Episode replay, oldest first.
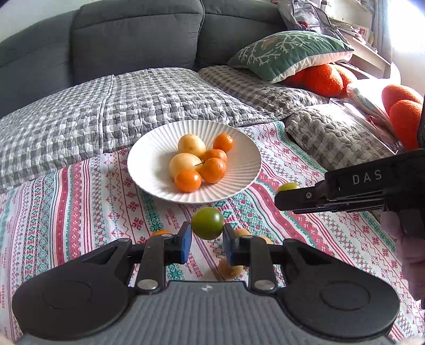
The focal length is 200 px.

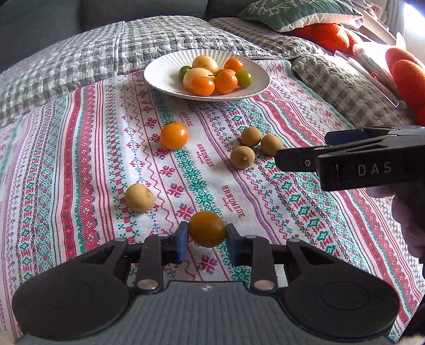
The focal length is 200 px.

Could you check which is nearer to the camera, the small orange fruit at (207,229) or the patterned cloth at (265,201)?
small orange fruit
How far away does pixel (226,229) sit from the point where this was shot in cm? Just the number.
14.1
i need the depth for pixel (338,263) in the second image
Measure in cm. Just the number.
6.4
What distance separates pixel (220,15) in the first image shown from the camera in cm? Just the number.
67.4
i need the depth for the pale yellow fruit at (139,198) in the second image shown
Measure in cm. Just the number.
16.7
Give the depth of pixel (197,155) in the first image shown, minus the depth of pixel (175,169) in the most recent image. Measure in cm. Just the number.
9.0
